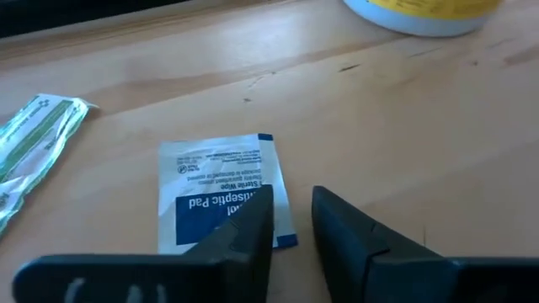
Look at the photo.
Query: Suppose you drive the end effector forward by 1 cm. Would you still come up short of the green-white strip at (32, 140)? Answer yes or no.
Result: yes
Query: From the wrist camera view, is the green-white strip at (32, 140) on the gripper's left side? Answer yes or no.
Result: yes
